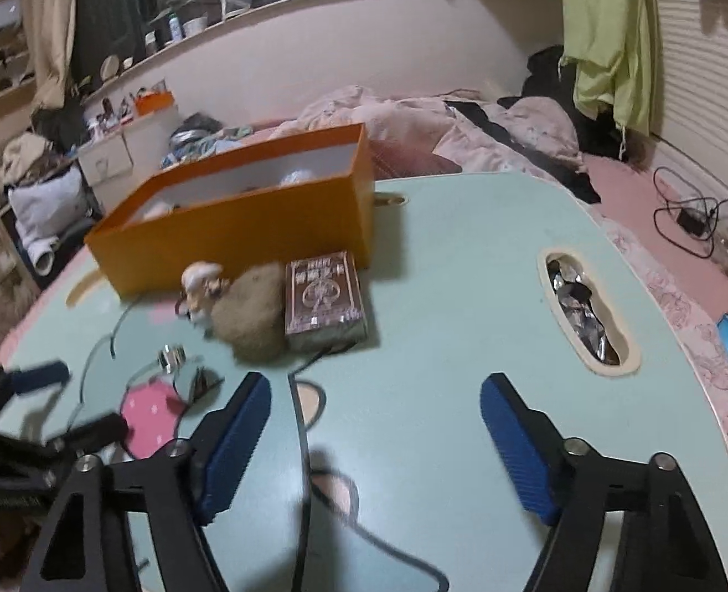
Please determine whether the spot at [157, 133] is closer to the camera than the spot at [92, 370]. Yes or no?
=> no
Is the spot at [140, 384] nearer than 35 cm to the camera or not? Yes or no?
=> yes
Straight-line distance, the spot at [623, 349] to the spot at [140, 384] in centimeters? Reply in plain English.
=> Just about 27.3 cm.
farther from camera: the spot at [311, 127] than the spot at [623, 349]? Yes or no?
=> yes
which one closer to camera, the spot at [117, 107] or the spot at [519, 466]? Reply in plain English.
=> The spot at [519, 466] is in front.
